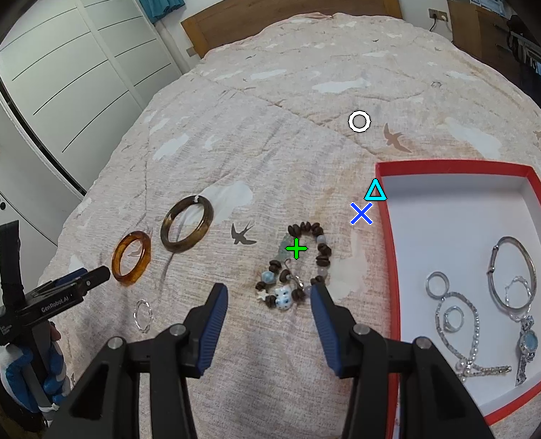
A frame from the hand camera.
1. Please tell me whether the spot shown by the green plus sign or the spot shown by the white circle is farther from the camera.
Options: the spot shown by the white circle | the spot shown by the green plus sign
the spot shown by the white circle
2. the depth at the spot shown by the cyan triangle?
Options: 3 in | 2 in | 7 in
7 in
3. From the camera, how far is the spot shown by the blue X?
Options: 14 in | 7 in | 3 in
7 in
